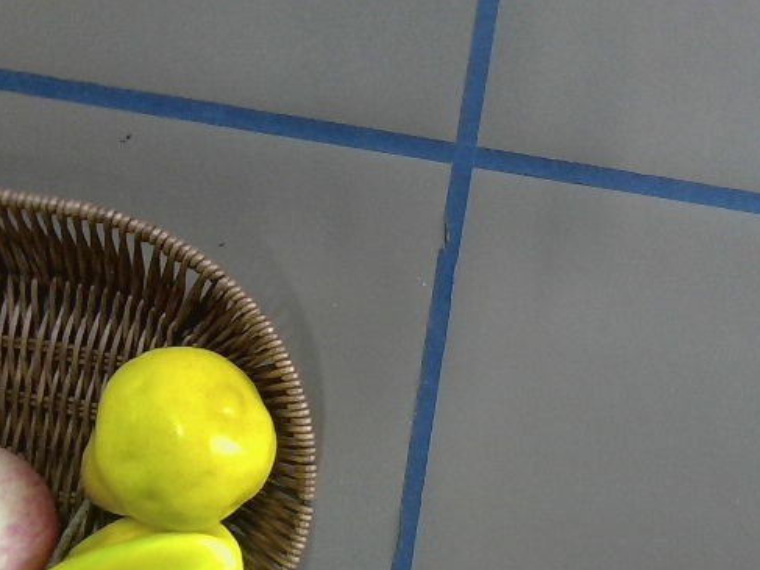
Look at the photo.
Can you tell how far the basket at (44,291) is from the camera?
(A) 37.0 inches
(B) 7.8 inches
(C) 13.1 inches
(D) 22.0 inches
C
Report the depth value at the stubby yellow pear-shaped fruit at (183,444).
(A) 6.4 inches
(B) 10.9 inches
B
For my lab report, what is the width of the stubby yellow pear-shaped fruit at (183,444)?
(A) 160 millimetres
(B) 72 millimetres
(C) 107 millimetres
B
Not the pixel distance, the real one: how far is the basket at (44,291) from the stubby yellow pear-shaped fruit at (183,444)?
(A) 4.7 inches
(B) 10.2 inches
A
